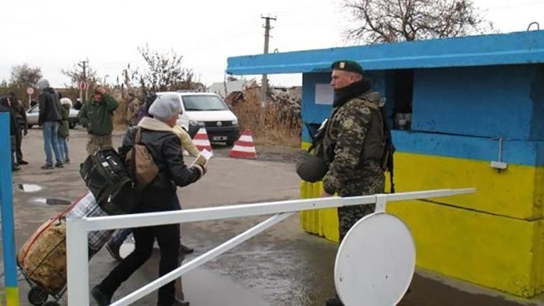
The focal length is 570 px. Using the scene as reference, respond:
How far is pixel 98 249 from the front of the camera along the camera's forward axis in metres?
4.21

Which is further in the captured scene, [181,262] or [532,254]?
[181,262]

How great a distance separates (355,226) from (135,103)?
10.4 m

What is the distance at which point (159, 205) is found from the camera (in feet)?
13.2

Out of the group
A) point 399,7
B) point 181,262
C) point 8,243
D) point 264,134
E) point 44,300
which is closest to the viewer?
point 8,243

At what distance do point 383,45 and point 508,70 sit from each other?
1081 mm

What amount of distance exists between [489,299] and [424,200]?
1.06 meters

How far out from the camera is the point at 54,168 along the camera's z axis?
38.8 ft

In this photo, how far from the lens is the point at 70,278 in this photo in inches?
96.3

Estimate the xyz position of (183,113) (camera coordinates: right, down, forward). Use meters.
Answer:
(-2.58, -1.14, 16.59)

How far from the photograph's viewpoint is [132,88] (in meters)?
29.4

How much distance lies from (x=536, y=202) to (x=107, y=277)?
333 cm

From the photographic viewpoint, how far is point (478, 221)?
15.5ft

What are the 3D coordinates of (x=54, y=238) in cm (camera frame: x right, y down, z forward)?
(-156, 61, 408)

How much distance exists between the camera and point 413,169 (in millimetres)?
5246

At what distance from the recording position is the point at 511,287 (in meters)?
4.52

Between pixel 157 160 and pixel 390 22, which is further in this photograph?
pixel 390 22

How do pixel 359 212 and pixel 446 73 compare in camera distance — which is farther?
pixel 446 73

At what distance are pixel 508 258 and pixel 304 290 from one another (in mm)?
1658

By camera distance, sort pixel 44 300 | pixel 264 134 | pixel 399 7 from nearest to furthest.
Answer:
pixel 44 300 < pixel 264 134 < pixel 399 7

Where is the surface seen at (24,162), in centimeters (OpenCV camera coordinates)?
(-552, 21, 1268)

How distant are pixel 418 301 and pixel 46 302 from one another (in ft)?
9.25

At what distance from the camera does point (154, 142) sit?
3932 millimetres
